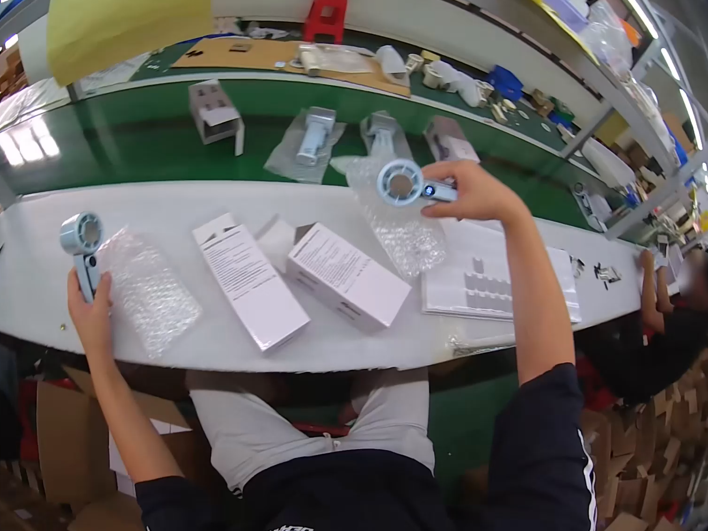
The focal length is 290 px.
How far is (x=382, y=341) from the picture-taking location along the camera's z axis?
421mm

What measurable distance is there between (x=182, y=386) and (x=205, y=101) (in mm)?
668

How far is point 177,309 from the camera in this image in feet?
1.124

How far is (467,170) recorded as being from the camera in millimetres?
333

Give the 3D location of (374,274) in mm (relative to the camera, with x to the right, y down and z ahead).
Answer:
(28, 11, 385)

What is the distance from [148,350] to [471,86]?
1249mm

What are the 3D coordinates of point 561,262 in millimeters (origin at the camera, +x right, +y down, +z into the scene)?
(570, -9, 637)

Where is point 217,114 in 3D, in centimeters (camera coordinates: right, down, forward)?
(-27.0, -30.1, 46.6)

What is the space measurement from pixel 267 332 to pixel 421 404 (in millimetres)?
509

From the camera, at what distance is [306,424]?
0.890 metres

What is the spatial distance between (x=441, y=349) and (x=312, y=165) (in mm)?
414

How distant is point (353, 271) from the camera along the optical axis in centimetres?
37.9

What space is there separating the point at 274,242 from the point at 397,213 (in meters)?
0.187

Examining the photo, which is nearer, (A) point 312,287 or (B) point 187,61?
(A) point 312,287

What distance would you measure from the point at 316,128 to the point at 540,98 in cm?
536.3

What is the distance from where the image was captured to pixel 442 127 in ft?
2.136

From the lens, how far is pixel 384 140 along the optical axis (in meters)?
0.592

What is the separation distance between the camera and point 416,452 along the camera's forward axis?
0.495 meters

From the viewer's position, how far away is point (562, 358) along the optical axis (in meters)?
0.276
